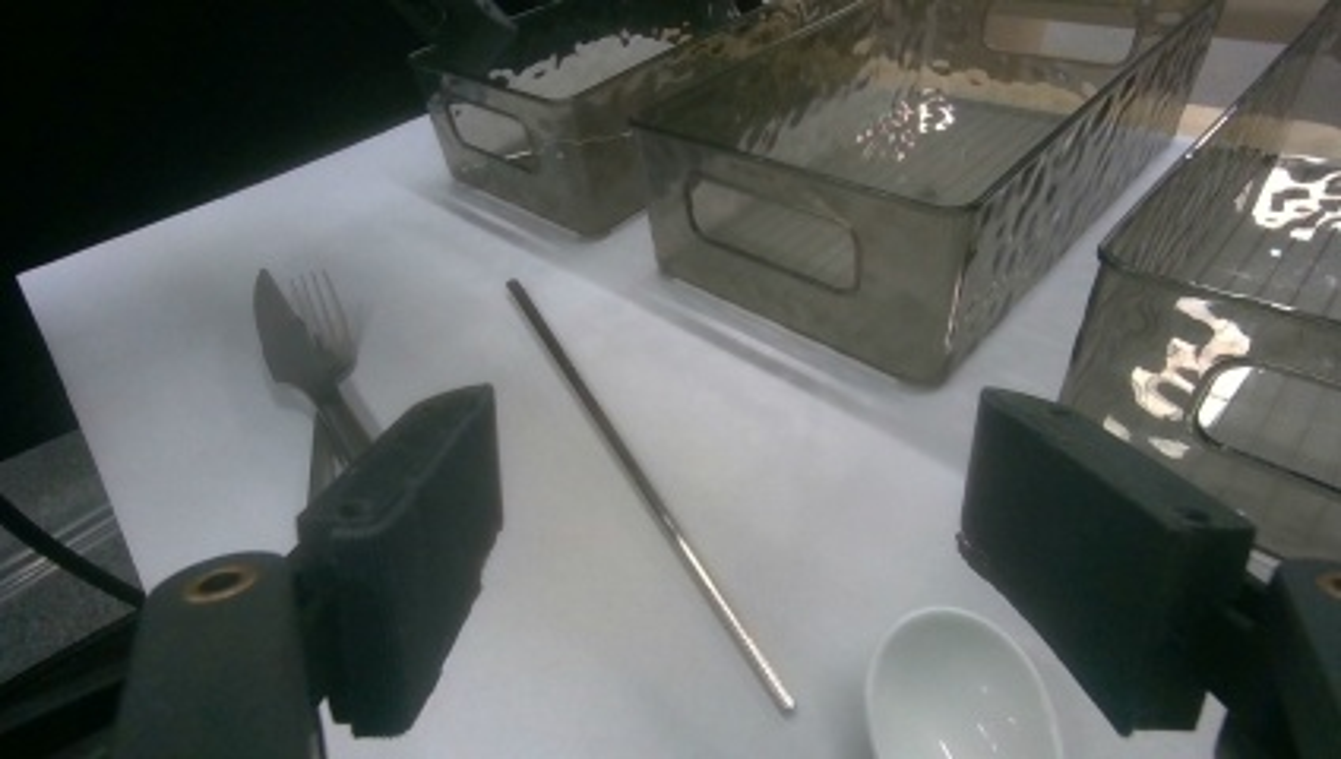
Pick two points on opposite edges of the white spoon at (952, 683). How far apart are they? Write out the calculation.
Physical size ≈ 4.2 cm
Edges: (865, 683), (1045, 683)
Size in pixels = 1045 − 865 = 180 px
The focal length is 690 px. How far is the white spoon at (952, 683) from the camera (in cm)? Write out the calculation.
Depth = focal length × physical size / size in pixels = 690 × 4.2 / 180 = 16.1 cm
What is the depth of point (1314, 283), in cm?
27.2
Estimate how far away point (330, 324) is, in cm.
34.2
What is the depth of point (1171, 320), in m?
0.173
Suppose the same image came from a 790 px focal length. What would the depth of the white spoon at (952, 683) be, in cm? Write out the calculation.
Depth = focal length × physical size / size in pixels = 790 × 4.2 / 180 = 18.4 cm
